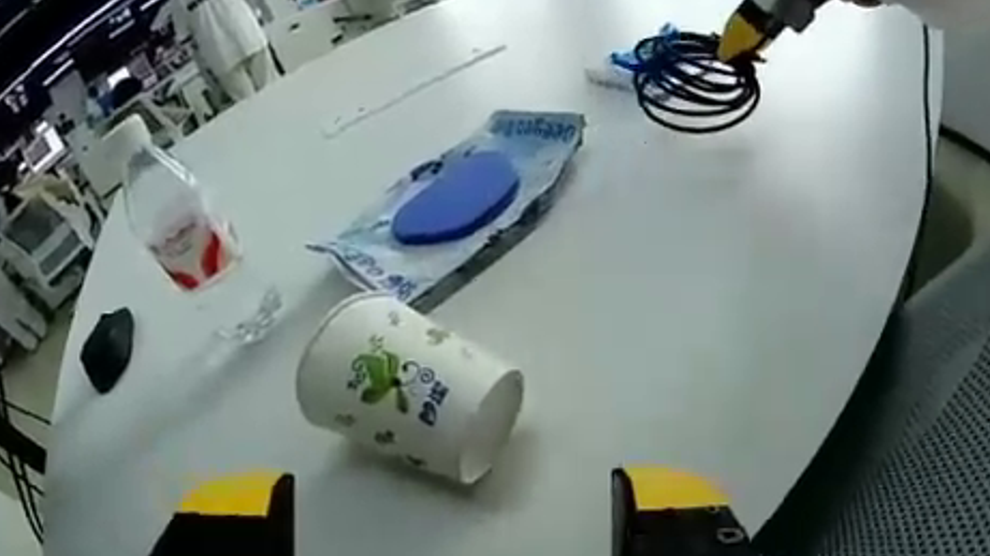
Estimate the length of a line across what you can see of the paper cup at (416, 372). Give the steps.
Physical size ≈ 5.9 cm
Opposite edges: (380, 451), (438, 324)
Size in pixels = √((438 - 380)² + (451 - 324)²) = 140 px
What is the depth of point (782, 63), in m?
0.368
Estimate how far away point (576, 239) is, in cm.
27.8
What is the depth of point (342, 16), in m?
3.150
